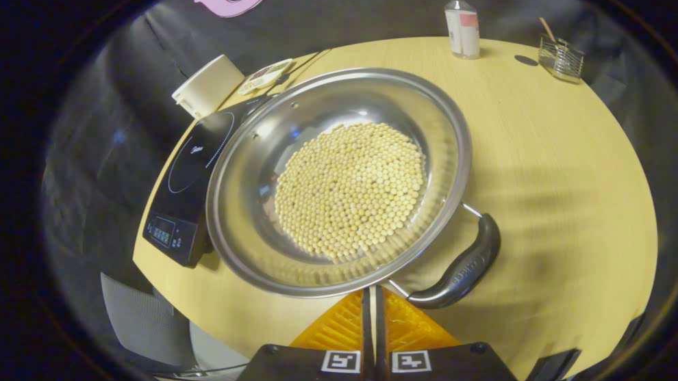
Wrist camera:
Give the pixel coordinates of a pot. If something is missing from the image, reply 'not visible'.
(336, 181)
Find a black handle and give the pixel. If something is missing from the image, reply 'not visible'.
(463, 267)
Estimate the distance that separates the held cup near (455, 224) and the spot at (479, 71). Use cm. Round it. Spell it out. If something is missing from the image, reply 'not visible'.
not visible
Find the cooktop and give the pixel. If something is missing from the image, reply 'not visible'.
(190, 178)
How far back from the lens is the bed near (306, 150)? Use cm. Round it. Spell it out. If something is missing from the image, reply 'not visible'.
not visible
